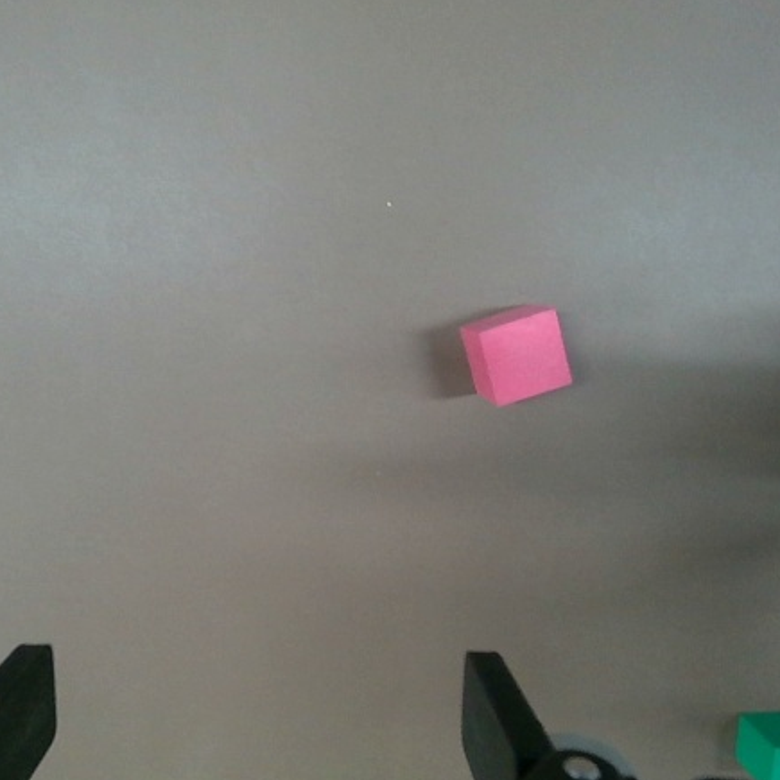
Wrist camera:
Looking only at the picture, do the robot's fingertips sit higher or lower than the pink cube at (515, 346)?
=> Lower
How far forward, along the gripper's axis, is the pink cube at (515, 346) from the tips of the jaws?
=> 359mm
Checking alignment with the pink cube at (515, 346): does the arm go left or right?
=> Right
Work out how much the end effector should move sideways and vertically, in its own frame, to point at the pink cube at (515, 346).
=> Right by 167mm, then up by 91mm
